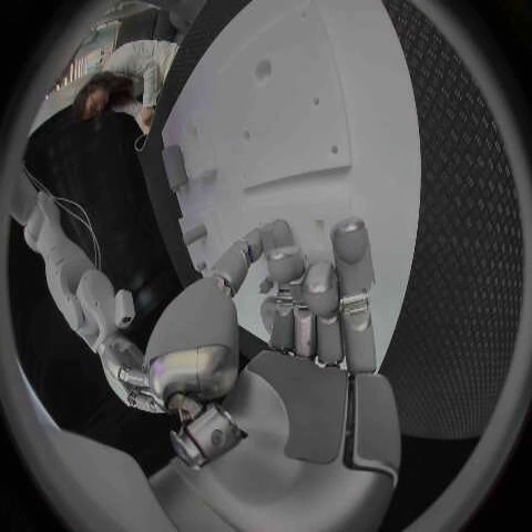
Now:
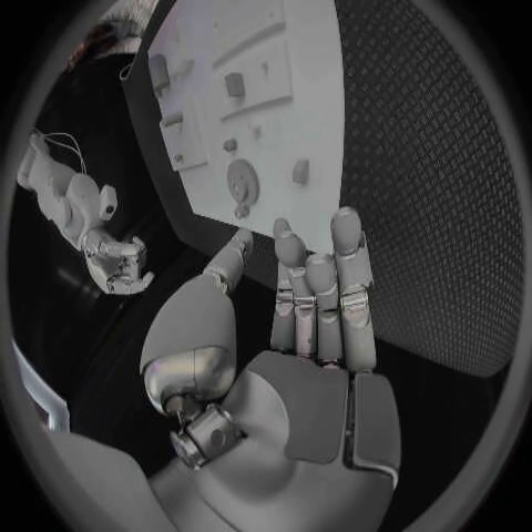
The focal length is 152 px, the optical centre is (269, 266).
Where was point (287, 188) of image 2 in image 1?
hidden
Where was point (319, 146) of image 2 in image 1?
[372, 315]
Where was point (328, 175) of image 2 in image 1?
[376, 338]
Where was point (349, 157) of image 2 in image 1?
[400, 326]
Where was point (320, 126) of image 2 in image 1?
[377, 298]
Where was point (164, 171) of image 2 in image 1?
[183, 258]
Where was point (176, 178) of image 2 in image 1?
[196, 272]
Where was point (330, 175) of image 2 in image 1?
[378, 338]
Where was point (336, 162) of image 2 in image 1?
[386, 329]
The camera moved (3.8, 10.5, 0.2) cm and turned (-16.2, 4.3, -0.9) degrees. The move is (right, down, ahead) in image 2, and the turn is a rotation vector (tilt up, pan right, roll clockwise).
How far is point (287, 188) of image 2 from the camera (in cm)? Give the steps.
Match in image 1: hidden, so can't triangulate
Depth by eye: about 19.4 cm
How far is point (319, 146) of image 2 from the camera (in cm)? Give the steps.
Match in image 1: (372, 315)
Lens distortion: too large to triangulate
Depth by eye: about 13.9 cm
